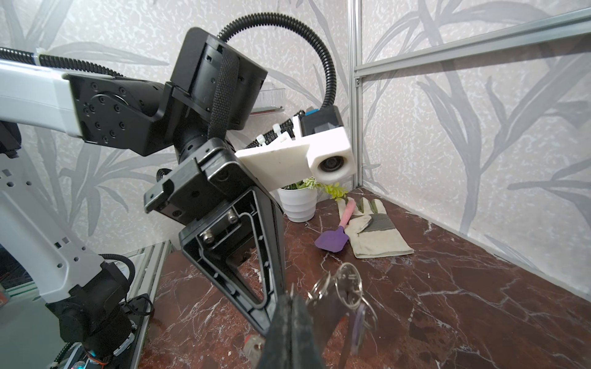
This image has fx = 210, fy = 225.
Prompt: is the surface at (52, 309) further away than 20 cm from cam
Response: yes

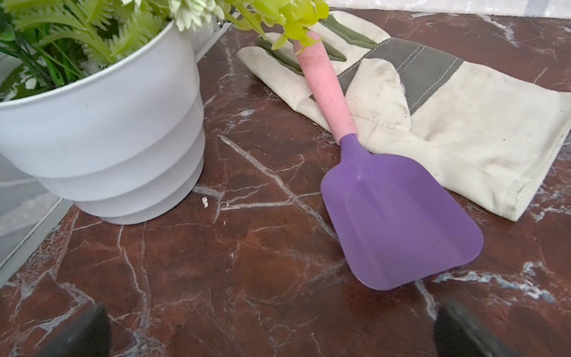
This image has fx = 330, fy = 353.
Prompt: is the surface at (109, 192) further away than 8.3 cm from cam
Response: yes

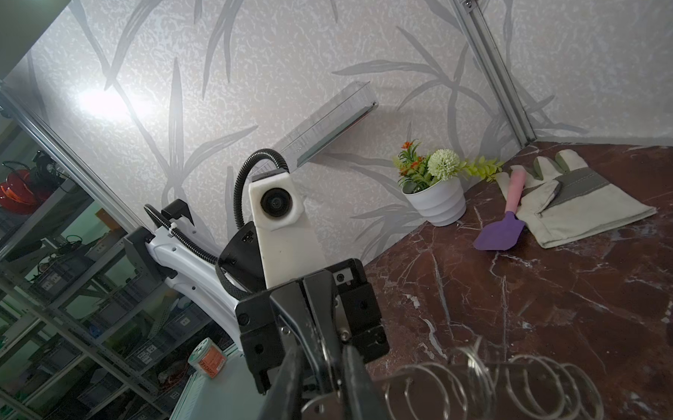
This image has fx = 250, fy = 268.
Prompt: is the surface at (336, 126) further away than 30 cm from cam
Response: yes

